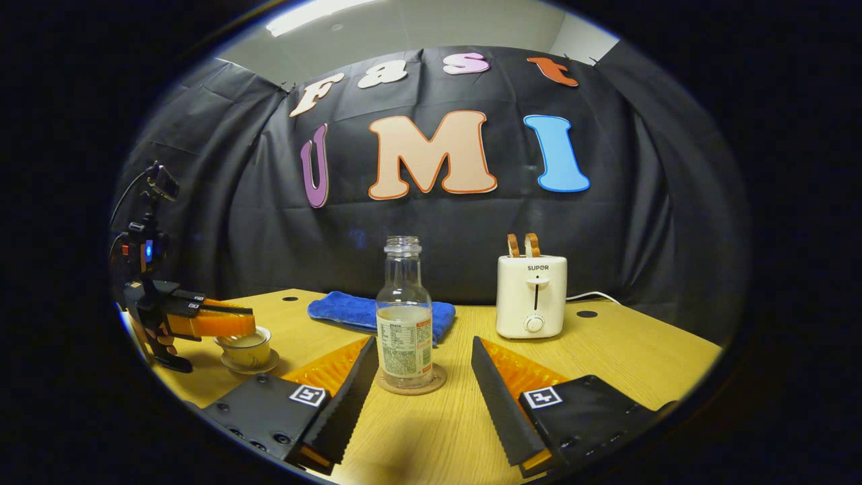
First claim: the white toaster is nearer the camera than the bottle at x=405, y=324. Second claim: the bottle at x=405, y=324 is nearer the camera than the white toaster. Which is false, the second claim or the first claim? The first claim
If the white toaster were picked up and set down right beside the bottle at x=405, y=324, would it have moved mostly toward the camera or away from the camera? Toward the camera
